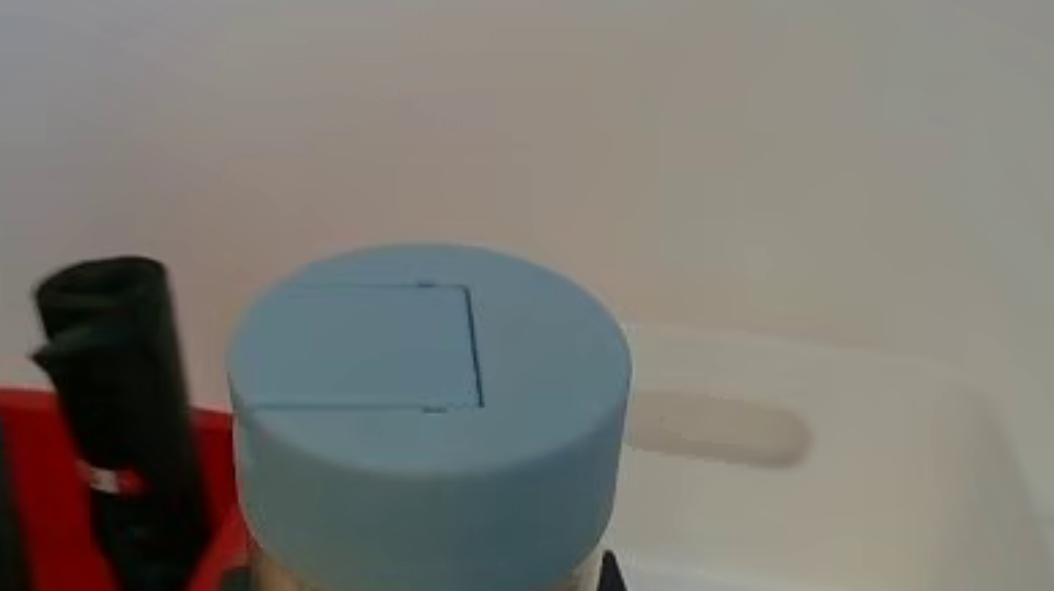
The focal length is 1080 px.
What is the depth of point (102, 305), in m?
0.362
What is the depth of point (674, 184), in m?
0.467
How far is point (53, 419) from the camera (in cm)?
47.8
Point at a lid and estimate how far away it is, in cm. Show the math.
Position in the image: (431, 392)
Opposite edges: (236, 429), (622, 429)
Size in pixels = 622 - 236 = 386 px
Actual size ≈ 4.0 cm
Depth = focal length × actual size / size in pixels = 1080 × 4.0 / 386 = 11.2 cm
